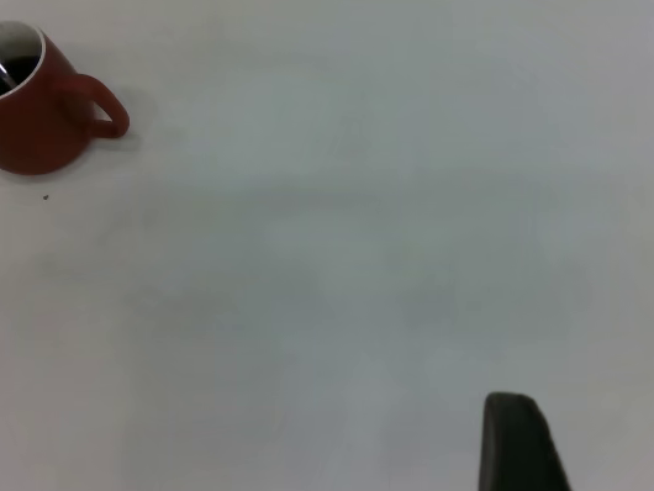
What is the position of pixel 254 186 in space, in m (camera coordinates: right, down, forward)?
(-0.055, -0.044, 0.568)

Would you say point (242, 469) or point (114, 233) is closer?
point (242, 469)

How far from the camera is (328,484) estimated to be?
460 millimetres

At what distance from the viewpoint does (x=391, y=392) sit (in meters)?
0.483

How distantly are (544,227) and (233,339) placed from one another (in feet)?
0.759

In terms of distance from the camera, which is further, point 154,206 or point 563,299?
point 154,206

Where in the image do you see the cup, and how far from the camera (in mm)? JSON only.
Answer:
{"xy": [22, 130], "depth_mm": 547}

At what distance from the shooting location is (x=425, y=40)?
62.3 cm

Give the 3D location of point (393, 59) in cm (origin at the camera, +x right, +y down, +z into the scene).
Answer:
(5.4, -15.3, 61.5)

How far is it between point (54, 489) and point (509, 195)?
36.2cm

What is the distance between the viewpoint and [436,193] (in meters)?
0.551

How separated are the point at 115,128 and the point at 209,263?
13.6cm

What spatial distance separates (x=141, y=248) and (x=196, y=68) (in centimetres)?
17.1

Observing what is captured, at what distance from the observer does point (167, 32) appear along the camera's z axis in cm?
65.0

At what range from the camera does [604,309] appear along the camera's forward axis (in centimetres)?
49.8

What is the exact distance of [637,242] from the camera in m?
0.519

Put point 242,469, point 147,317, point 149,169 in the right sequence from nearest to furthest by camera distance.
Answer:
point 242,469 → point 147,317 → point 149,169

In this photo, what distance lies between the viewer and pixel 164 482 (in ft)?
1.540
